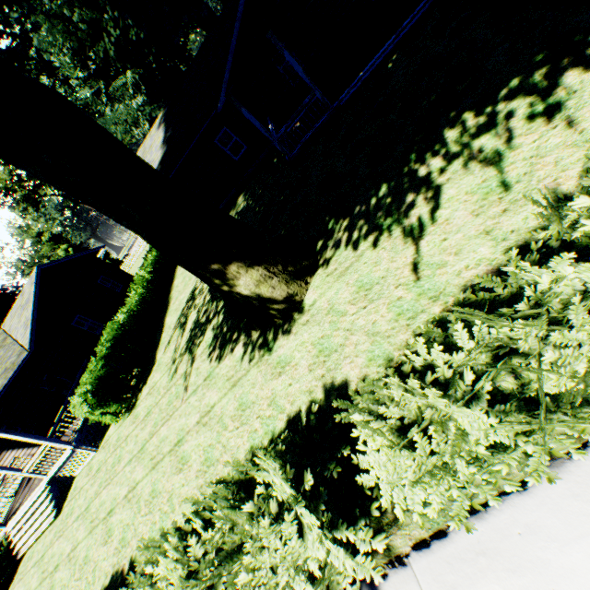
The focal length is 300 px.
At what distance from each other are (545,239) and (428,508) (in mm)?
3374

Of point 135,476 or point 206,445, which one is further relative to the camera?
point 135,476

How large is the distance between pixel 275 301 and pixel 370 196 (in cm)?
351

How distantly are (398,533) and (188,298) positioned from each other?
1363cm

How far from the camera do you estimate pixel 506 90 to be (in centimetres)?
563

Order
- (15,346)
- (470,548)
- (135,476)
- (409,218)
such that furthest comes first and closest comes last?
(15,346) → (135,476) → (409,218) → (470,548)

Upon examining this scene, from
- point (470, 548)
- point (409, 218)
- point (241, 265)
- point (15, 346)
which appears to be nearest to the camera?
point (470, 548)

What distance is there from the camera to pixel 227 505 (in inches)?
154

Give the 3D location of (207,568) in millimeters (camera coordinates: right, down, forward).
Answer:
(-1158, 3634, 3922)

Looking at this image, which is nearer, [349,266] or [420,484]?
[420,484]

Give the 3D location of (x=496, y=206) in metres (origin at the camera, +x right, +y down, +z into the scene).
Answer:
(3.14, -1.39, 4.60)

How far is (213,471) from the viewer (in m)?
6.62

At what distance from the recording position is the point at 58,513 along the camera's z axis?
13414 mm

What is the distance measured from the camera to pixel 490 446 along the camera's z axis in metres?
2.90

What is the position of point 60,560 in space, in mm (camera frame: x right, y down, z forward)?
(-8506, 9642, 10695)

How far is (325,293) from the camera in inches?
265

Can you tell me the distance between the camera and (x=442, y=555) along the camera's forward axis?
9.87ft

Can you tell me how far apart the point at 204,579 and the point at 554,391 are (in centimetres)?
422

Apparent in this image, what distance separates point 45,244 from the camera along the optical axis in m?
51.1

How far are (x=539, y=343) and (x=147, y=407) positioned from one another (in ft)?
41.6

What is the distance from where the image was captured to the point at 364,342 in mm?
5223

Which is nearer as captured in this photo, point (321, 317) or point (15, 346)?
point (321, 317)

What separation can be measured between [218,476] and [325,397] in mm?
3283
